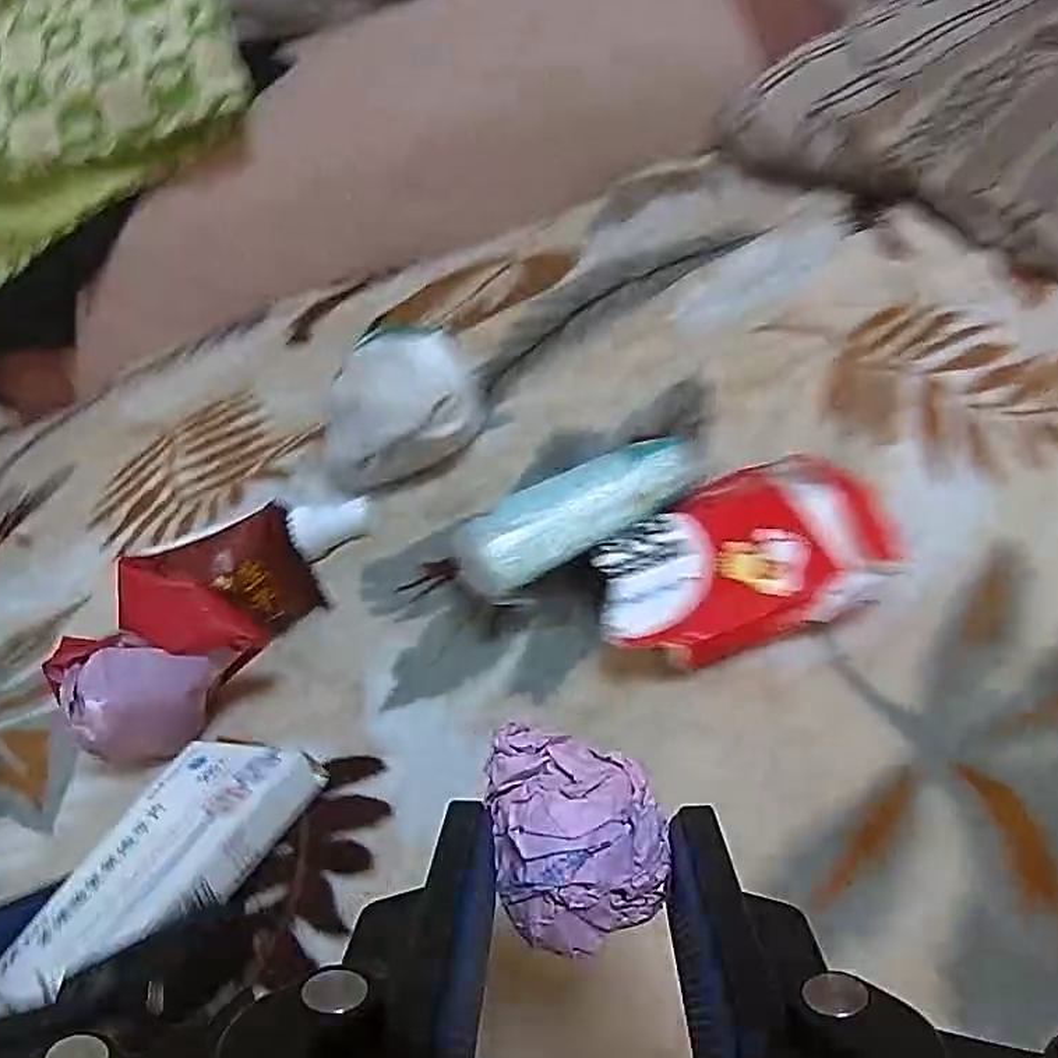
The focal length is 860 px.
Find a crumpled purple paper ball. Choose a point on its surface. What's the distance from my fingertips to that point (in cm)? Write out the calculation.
Where the fingertips would meet: pixel (581, 841), depth ≈ 12.9 cm
Crumpled purple paper ball: pixel (575, 840), depth ≈ 10.6 cm
Forward = object depth - fingertip depth = 10.6 - 12.9 = -2.3 cm
Right of the fingertips ≈ -0.1 cm
Down from the fingertips ≈ -0.7 cm
Distance = sqrt(forward^2 + right^2 + down^2) = sqrt((-2.3)^2 + (-0.1)^2 + (-0.7)^2) = 2.4 cm
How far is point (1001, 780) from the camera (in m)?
0.185
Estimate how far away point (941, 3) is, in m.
0.509
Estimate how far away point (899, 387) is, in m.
0.314
